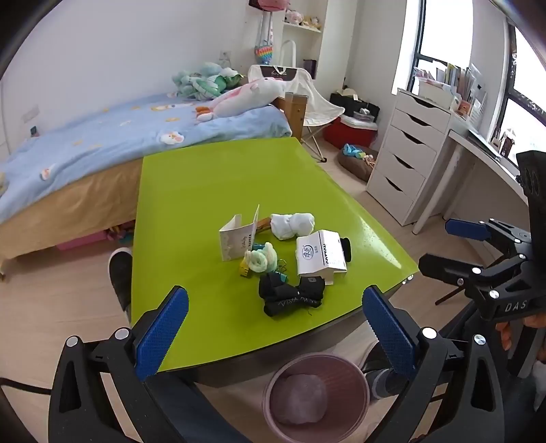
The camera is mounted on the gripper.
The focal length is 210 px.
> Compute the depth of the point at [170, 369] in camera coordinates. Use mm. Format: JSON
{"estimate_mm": 176}
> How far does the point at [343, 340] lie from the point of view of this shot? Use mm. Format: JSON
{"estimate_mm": 583}
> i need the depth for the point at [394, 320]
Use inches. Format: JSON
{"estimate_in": 2.9}
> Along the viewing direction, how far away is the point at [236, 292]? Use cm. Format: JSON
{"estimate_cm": 26.2}
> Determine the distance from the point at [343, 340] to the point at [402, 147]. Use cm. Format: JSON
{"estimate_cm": 95.7}
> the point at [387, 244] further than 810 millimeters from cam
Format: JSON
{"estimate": false}
